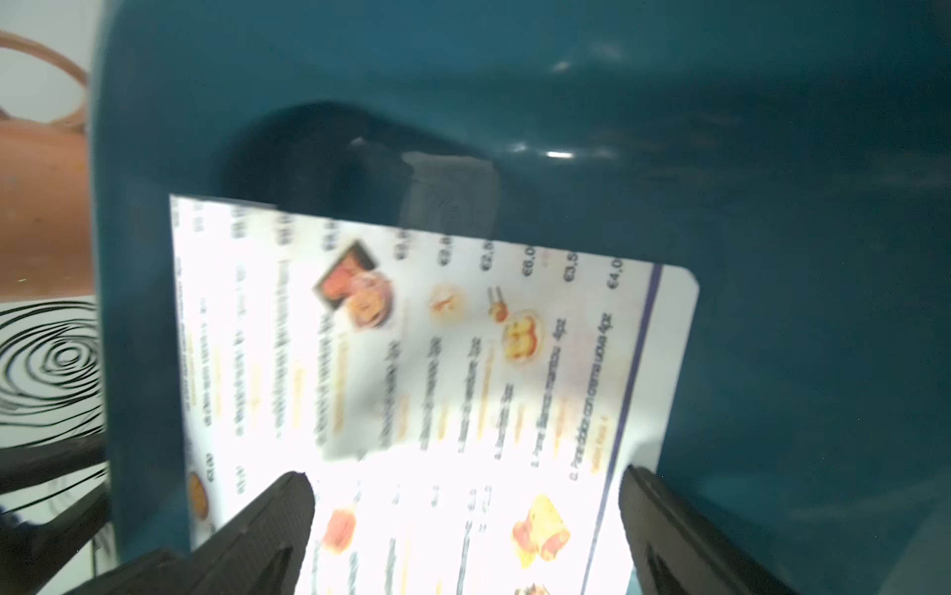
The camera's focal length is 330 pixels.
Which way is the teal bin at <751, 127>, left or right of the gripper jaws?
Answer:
right
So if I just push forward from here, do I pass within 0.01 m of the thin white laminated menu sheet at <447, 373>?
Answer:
nope
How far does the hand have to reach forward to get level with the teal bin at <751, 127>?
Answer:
0.7 in
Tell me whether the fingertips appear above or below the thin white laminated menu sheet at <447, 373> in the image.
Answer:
below
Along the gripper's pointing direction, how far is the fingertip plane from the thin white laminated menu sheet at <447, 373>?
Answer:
0.6 in
